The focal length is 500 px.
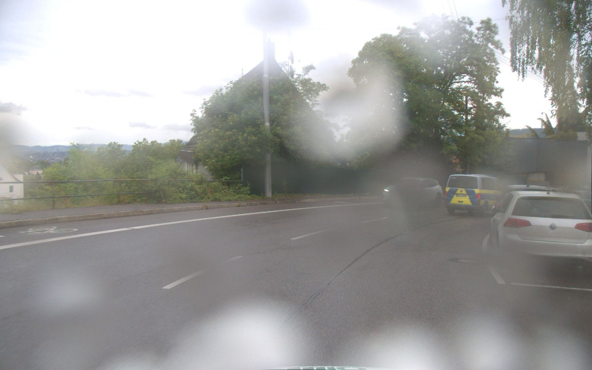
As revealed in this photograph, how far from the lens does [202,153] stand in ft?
82.2

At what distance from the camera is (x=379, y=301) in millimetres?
6453

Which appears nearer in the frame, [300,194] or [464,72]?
[300,194]

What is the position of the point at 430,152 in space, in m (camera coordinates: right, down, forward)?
(10.57, -2.28, 40.64)

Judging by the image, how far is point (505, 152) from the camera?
151 feet

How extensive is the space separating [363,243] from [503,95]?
3377 centimetres

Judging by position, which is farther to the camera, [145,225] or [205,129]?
[205,129]

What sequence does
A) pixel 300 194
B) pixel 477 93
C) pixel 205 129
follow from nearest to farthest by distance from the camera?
1. pixel 205 129
2. pixel 300 194
3. pixel 477 93

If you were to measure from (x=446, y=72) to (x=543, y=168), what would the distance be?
20.5 meters

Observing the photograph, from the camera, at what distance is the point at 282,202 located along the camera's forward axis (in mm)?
25018

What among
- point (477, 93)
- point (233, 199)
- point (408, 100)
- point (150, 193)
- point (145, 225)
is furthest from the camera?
point (477, 93)

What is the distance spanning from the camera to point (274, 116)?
1050 inches

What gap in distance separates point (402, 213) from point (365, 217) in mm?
3743

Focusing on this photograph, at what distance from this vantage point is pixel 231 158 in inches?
976

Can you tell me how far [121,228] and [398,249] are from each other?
23.5 ft

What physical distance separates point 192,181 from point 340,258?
44.7ft

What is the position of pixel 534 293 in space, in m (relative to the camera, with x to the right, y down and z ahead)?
(3.40, 1.54, 7.25)

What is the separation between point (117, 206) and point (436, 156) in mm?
30142

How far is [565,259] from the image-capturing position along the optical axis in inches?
342

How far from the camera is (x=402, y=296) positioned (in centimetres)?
683

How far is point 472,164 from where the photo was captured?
1779 inches

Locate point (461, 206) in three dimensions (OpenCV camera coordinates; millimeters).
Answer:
(7701, 1118, 23927)

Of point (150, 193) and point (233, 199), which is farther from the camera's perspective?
point (233, 199)
